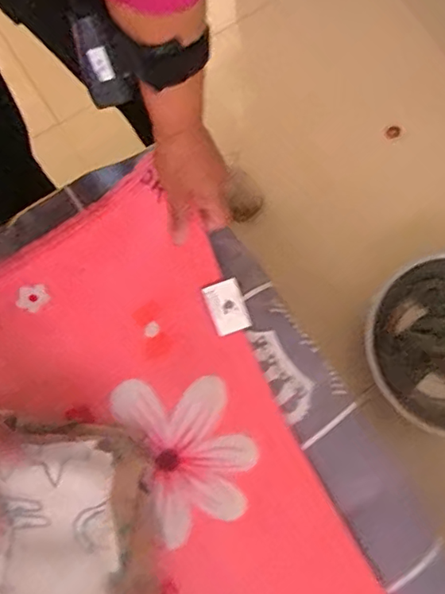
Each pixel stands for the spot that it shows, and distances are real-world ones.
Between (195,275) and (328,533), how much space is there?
0.28m

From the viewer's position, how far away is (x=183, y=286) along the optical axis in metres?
0.52

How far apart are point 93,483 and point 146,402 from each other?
9.6cm

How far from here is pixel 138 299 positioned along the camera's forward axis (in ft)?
1.73

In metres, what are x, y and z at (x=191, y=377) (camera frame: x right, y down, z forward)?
(-0.030, 0.079, 0.520)

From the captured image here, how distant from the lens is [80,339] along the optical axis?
534 millimetres

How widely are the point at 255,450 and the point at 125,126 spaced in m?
0.79

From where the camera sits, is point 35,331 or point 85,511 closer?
point 85,511

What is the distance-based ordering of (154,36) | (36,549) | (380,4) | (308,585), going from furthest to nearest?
(380,4) → (308,585) → (36,549) → (154,36)

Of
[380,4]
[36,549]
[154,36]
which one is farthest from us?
[380,4]

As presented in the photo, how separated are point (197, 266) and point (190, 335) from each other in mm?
67

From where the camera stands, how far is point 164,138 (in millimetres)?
473

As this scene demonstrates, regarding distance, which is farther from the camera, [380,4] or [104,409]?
[380,4]

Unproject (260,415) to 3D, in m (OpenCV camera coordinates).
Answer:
(0.037, 0.115, 0.512)

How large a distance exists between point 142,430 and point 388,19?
1.10 m

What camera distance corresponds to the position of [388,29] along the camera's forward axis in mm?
1197

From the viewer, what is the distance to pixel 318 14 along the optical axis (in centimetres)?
126.6

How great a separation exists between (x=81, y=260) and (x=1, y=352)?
0.12 meters

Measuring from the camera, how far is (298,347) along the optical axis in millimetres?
540

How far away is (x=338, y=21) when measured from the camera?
4.101 ft

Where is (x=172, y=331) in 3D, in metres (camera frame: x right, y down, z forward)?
(-0.049, 0.034, 0.523)

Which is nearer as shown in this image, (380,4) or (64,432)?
(64,432)

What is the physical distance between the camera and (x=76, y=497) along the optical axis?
45.2 centimetres
